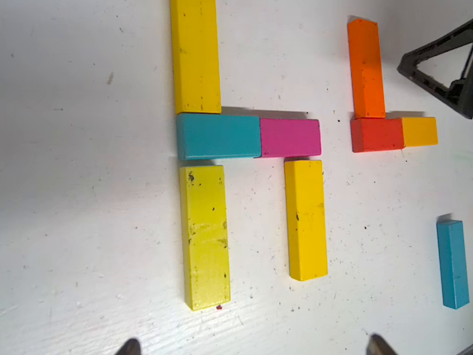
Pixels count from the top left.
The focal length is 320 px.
Q: How far vertically does the orange block at pixel (363, 29) sit from the gripper's forward line, in the gripper's own frame?
Options: 5.9 cm down | 5.9 cm up
A: 5.9 cm up
Q: If the end effector travels 50 cm straight along where it's pointed, does it stop short of the red block at pixel (376, 133)?
Options: Yes | No
A: No
Q: How far to go forward till I'm level with the orange block at pixel (363, 29)?
Options: 12.3 cm | 26.7 cm
A: 26.7 cm
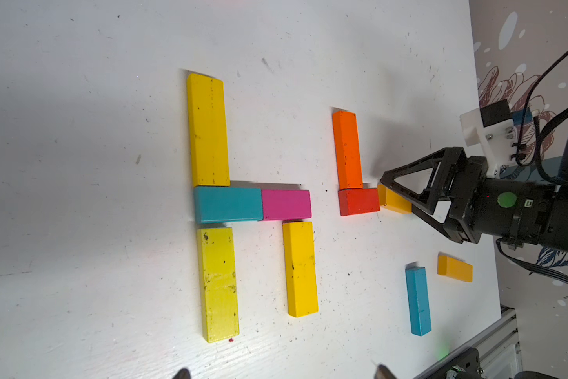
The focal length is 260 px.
Q: If the end effector travels 40 cm straight along where it's pointed, does it stop short of the golden yellow block at pixel (295, 230)?
Options: No | Yes
A: No
Q: How far to go forward till I'm level with the long yellow block at pixel (215, 238)?
Options: 13.2 cm | 8.5 cm
A: 13.2 cm
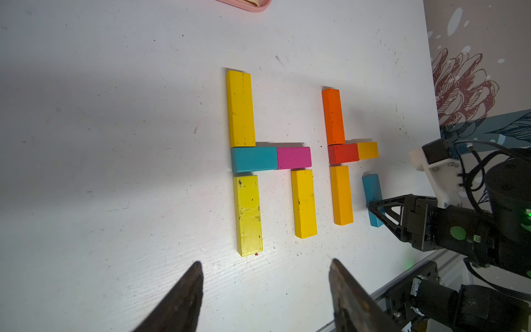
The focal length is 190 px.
Q: If the end effector travels 7.1 cm straight along where it's pointed, does it stop short of the long yellow block at pixel (301, 176)?
Options: No | Yes
A: Yes
Q: How far to go forward till I'm level with the long orange block at pixel (330, 93)?
Options: 26.6 cm | 9.4 cm | 15.8 cm
A: 26.6 cm
